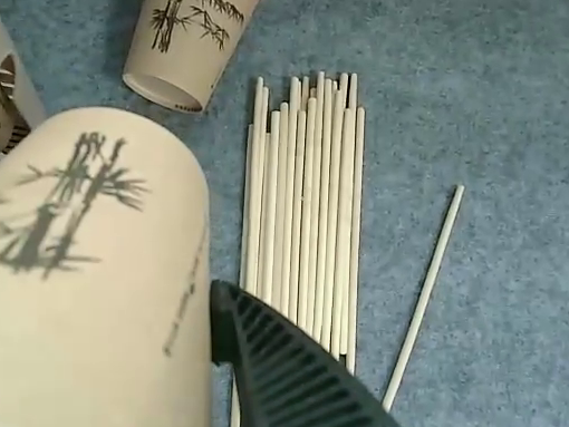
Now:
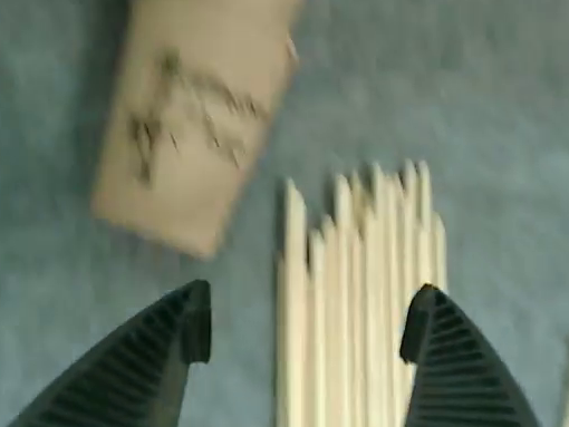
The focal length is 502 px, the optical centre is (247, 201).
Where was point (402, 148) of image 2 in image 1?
[338, 62]
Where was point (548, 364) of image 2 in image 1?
[431, 205]
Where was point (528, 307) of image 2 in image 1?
[419, 168]
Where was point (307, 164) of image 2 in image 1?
[272, 67]
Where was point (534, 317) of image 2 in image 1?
[423, 175]
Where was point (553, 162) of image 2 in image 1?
[444, 77]
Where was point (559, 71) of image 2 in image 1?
[452, 18]
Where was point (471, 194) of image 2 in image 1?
[385, 94]
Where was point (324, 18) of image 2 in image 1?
out of view
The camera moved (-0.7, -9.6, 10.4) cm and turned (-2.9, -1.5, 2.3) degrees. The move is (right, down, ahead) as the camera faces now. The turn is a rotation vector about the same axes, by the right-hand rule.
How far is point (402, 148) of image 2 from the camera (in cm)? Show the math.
In image 1: (338, 62)
Lens distortion: small
Without the rotation = (338, 62) rotated by (2.9, 1.5, -2.3) degrees = (347, 30)
Shift in y = 30 - 148 = -118 px
Pixels from centre = 30 - 201 = -171 px
Depth = (focal length * move down - pixels from centre * move ahead) / shift = (502 * (-9.6) - (-171) * 10.4) / (-118) = (-4819.2 - (-1778.4)) / (-118) = -3040.8 / (-118) = 25.8 cm
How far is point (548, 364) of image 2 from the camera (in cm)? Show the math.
In image 1: (431, 205)
Lens distortion: small
Without the rotation = (431, 205) rotated by (2.9, 1.5, -2.3) degrees = (446, 172)
Shift in y = 172 - 364 = -192 px
Pixels from centre = 172 - 201 = -29 px
Depth = (focal length * move down - pixels from centre * move ahead) / shift = (502 * (-9.6) - (-29) * 10.4) / (-192) = (-4819.2 - (-301.6)) / (-192) = -4517.6 / (-192) = 23.5 cm
